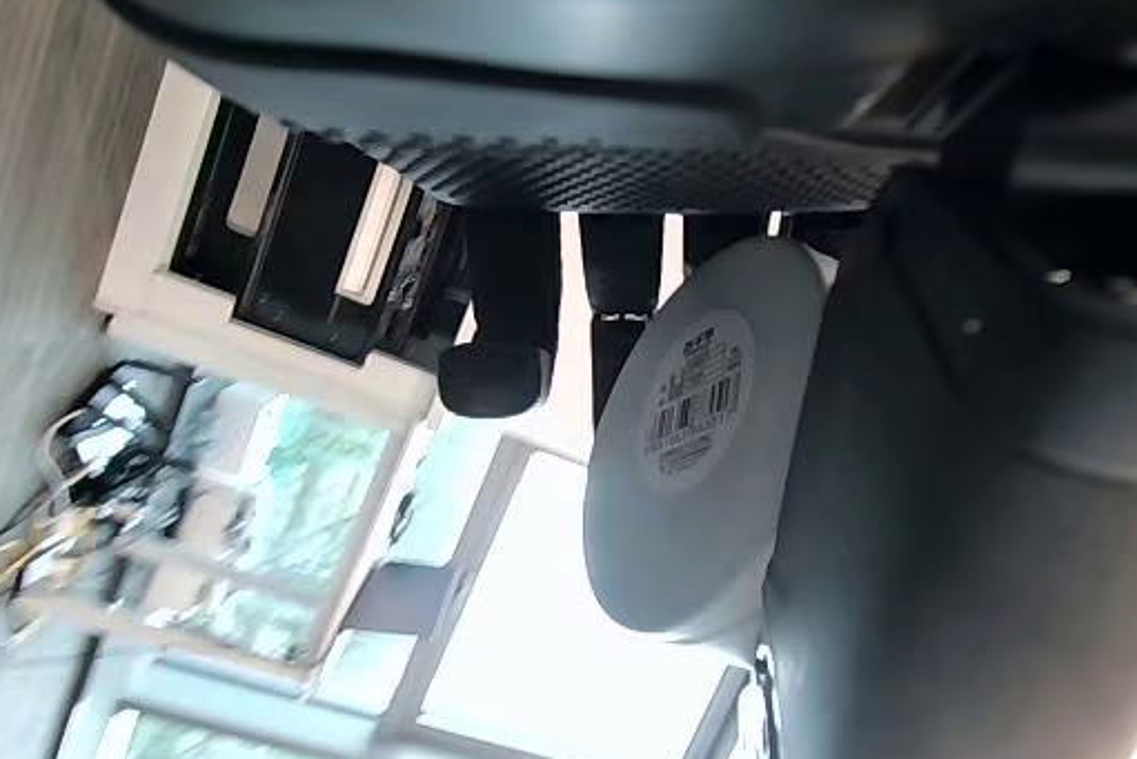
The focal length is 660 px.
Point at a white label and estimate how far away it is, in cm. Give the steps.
Location: (695, 388)
Edge pixels: (667, 492), (727, 312)
Size in pixels = √((727 - 667)² + (492 - 312)²) = 190 px
Physical size ≈ 2.7 cm
Depth = focal length · physical size / size in pixels = 660 · 2.7 / 190 = 9.4 cm
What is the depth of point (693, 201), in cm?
9.5
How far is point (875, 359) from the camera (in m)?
0.055
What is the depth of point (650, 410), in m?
0.105
